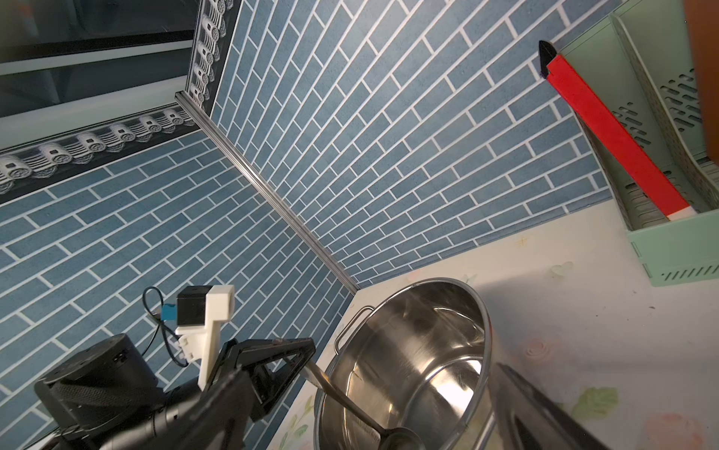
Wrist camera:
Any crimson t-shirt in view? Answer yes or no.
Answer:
no
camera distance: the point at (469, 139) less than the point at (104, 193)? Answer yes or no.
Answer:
yes
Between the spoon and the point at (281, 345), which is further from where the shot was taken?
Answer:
spoon
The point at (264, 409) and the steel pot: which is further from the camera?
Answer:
steel pot
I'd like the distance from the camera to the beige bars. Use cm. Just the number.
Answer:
not in the image
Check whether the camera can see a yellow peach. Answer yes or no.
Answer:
no
